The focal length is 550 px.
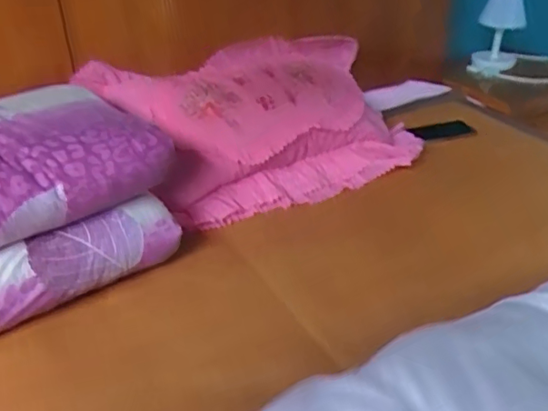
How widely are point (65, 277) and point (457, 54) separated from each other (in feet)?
4.370

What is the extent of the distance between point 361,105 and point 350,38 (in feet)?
0.879

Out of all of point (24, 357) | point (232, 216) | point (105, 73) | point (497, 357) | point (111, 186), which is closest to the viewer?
point (497, 357)

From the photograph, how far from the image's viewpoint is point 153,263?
2.794ft

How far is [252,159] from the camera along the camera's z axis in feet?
3.348

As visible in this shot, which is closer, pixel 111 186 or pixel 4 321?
pixel 4 321

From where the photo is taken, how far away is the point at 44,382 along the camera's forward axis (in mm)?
675

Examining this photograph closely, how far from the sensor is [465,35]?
5.423 ft

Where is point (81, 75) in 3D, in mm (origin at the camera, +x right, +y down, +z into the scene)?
(-380, -257, 1068)

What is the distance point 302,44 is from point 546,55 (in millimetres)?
992

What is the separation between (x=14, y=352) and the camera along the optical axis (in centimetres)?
70.7

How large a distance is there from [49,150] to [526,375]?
24.54 inches

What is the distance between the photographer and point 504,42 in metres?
1.742

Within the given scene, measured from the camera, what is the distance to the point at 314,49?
1.314 metres

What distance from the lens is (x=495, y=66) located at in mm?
1701

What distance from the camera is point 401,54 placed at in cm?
149.3

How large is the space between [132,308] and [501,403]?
50.8cm

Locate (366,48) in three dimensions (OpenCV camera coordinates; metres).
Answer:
(0.236, -0.401, 1.412)

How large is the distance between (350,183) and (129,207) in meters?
0.482

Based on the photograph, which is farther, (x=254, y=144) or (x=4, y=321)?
(x=254, y=144)

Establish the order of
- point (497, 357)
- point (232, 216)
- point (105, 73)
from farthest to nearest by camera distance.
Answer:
point (105, 73) → point (232, 216) → point (497, 357)

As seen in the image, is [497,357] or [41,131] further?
[41,131]

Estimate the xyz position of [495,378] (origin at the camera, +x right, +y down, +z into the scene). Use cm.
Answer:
(18.4, 14.4, 46.4)
